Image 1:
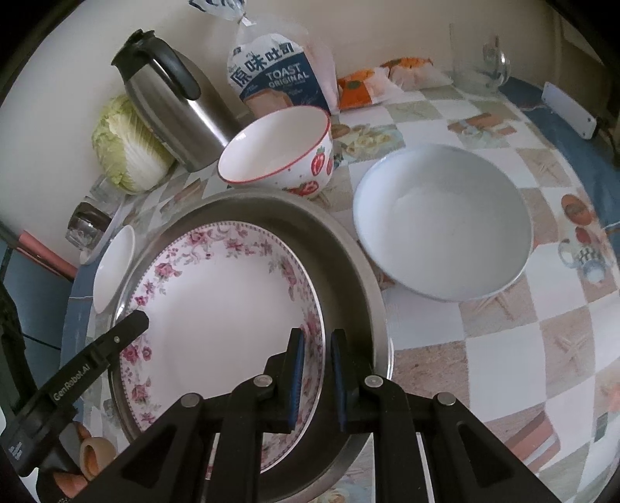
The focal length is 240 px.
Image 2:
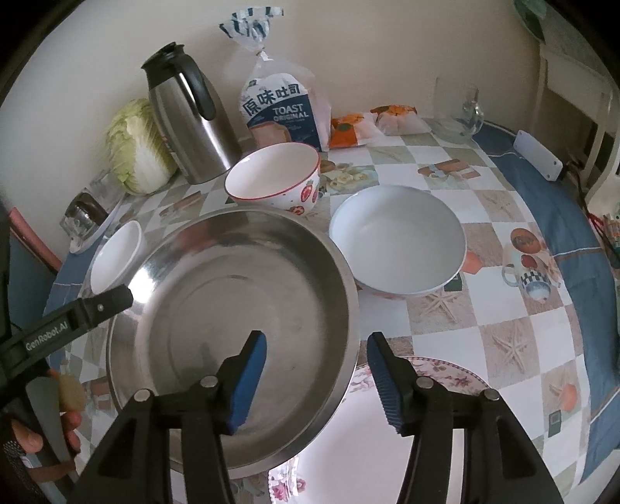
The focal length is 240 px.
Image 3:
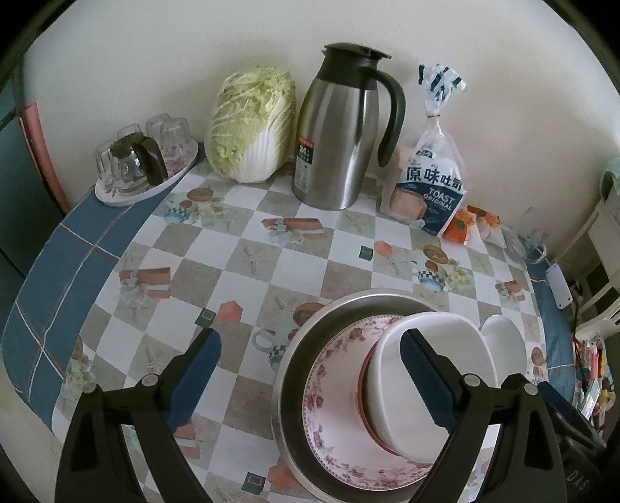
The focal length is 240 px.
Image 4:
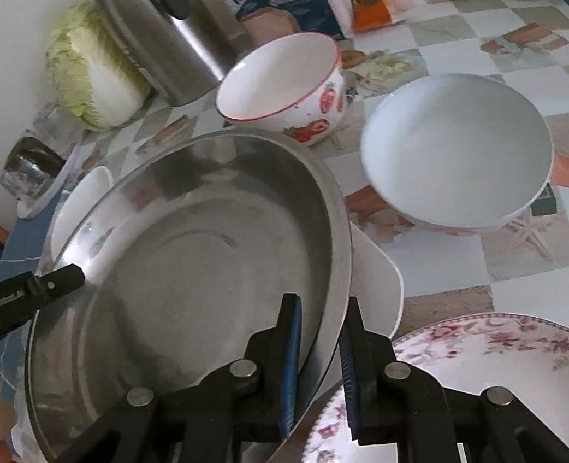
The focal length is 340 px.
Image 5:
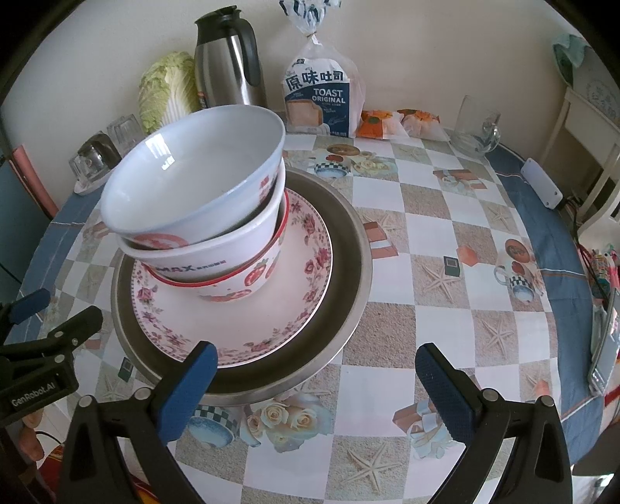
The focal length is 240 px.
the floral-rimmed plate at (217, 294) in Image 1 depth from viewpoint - 17.6 centimetres
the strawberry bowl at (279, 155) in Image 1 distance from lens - 24.7 centimetres
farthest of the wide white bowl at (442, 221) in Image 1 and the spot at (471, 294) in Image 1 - The wide white bowl at (442, 221) in Image 1
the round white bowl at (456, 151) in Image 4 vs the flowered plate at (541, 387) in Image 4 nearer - The flowered plate
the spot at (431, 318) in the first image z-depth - 14.8 centimetres
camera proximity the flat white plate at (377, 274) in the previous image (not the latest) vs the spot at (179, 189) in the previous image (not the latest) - The flat white plate at (377, 274) in the previous image (not the latest)
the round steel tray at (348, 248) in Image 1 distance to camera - 12.9 centimetres
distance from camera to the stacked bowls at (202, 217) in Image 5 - 8.6 centimetres
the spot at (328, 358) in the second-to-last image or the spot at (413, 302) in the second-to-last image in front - The spot at (328, 358) in the second-to-last image
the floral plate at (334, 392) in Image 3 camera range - 20.1 centimetres
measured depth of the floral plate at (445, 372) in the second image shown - 14.4 centimetres
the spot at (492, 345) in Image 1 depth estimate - 12.4 centimetres
